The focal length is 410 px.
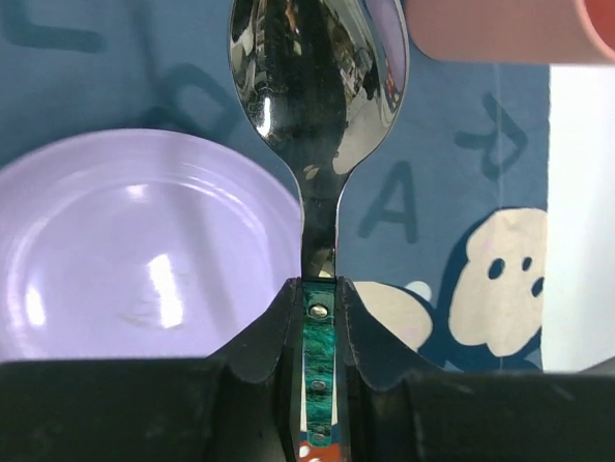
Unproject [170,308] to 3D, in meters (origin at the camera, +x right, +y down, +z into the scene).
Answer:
(-0.085, 0.048, 0.250)

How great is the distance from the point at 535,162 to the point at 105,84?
30.2 centimetres

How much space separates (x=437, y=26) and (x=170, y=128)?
0.16 metres

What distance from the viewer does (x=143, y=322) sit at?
24.7cm

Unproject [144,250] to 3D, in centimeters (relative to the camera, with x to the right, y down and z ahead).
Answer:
(-9.4, 1.1, 23.5)

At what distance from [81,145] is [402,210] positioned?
0.655 feet

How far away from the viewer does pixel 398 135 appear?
0.877 feet

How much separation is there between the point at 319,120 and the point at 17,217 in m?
0.18

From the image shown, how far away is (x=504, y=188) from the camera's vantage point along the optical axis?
30.9 centimetres

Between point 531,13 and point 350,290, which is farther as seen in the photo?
point 531,13

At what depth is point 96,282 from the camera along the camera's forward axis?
23.2 centimetres

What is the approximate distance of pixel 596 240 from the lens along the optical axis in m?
0.36

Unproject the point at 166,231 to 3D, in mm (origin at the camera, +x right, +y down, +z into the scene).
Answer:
(-82, 0, 236)

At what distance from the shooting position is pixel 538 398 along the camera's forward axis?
3.0cm

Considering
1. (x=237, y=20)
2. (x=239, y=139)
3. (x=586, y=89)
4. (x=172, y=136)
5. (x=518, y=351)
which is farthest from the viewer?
(x=518, y=351)

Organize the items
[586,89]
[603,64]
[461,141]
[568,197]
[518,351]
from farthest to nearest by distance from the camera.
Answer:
1. [518,351]
2. [568,197]
3. [586,89]
4. [461,141]
5. [603,64]

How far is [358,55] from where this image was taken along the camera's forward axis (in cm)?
10.9

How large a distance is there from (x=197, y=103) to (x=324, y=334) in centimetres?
15.1

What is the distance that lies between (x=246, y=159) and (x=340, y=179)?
12.3 cm

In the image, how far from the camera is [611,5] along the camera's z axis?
0.18 meters

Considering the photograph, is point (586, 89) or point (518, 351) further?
point (518, 351)

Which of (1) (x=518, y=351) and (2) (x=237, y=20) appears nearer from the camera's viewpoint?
(2) (x=237, y=20)

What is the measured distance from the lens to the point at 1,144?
0.658ft
